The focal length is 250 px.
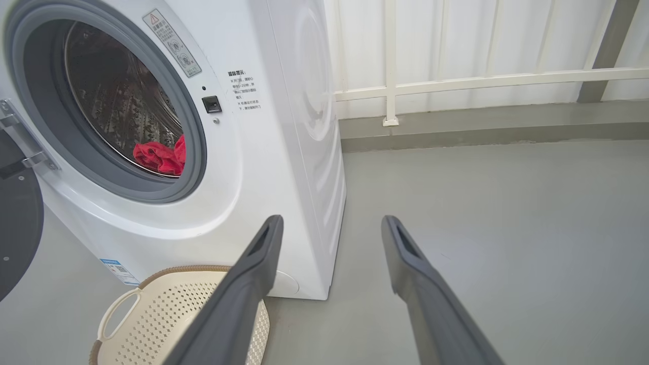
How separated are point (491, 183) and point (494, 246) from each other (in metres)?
0.293

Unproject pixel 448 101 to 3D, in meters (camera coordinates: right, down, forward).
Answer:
(0.604, -0.499, 1.187)

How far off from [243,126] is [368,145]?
2.906 ft

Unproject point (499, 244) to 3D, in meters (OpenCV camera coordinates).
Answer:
(0.443, 0.101, 0.619)

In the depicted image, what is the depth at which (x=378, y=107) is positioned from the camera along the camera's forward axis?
1217mm

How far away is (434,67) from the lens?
1063 millimetres

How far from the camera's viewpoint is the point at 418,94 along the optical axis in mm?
1199

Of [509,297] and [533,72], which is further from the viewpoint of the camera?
[533,72]

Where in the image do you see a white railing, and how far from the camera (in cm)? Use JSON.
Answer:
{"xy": [456, 83], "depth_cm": 106.3}

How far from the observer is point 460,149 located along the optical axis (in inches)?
40.09

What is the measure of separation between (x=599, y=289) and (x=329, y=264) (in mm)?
563

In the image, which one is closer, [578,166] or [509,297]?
[509,297]

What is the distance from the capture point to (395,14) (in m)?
0.951

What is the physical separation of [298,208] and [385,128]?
90.7 centimetres

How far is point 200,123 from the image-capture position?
0.348 m

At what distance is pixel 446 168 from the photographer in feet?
3.071

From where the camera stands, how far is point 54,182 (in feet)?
1.531

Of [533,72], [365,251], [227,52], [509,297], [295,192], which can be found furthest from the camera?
[533,72]
